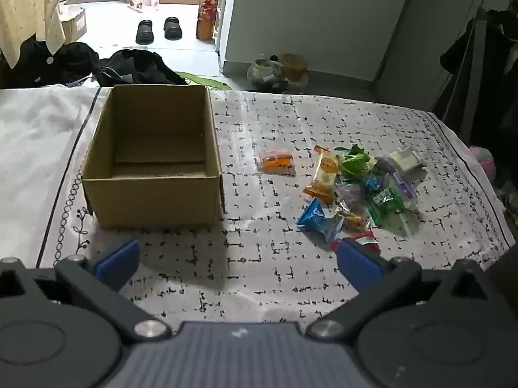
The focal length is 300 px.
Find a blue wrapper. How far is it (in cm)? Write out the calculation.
Position in the image: (313, 219)
Edge pixels: (304, 210), (338, 233)
Size in pixels = √((338 - 304)² + (233 - 210)²) = 41 px
True size ≈ 5.8 cm
Distance from the camera = focal length · true size / size in pixels = 300 · 5.8 / 41 = 42.4 cm
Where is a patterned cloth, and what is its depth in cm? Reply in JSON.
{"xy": [22, 9], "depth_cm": 78.8}
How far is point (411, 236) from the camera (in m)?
0.428
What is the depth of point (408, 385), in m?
0.037
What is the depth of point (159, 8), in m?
2.158
